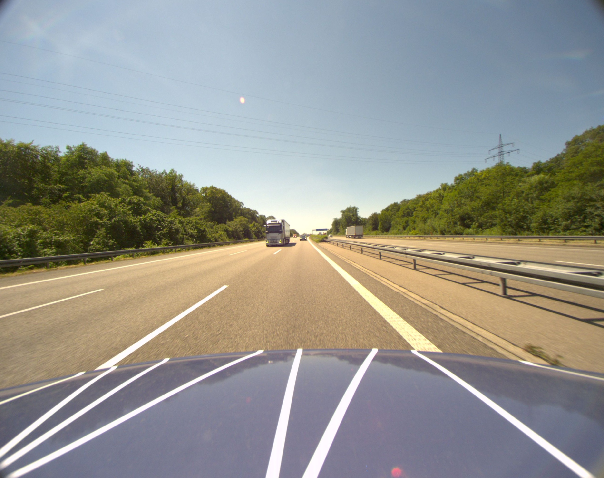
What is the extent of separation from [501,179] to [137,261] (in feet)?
159

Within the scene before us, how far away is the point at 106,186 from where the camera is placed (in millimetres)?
35650

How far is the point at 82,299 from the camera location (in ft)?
20.4

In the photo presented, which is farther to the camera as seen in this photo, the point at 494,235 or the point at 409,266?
the point at 494,235

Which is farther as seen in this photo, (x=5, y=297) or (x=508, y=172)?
(x=508, y=172)

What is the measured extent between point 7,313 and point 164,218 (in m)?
25.8

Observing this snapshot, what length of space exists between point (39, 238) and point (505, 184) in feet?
173

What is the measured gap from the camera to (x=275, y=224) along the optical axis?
31364 millimetres

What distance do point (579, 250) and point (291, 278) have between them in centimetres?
2094

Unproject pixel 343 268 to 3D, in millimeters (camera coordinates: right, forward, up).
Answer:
(1950, 10493, -1407)

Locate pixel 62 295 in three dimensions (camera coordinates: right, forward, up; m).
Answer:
(-7.40, 6.77, -1.73)

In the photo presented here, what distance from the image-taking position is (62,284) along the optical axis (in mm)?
8438

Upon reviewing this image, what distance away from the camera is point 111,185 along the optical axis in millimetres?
35002

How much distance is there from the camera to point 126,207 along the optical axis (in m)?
23.0

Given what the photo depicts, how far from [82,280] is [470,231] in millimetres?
41907

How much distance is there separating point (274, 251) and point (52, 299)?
16.8 meters

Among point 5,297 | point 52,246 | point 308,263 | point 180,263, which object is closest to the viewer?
point 5,297

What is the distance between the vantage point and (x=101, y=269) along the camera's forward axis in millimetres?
12150

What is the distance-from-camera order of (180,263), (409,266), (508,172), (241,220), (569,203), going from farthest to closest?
(241,220)
(508,172)
(569,203)
(180,263)
(409,266)

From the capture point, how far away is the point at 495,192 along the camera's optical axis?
116 ft

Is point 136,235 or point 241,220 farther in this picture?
point 241,220

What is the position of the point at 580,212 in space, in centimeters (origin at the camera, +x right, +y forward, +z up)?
(2540, 2053, 243)

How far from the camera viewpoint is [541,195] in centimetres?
2886
